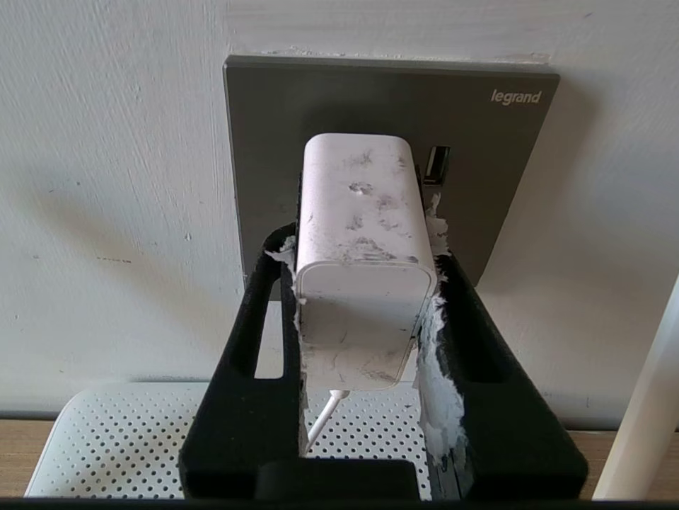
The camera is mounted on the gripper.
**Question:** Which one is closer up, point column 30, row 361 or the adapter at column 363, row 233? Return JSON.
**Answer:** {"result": "adapter at column 363, row 233"}

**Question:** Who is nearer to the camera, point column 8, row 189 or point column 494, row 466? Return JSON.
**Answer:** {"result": "point column 494, row 466"}

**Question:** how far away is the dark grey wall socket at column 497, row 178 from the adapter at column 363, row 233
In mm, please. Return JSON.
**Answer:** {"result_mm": 60}

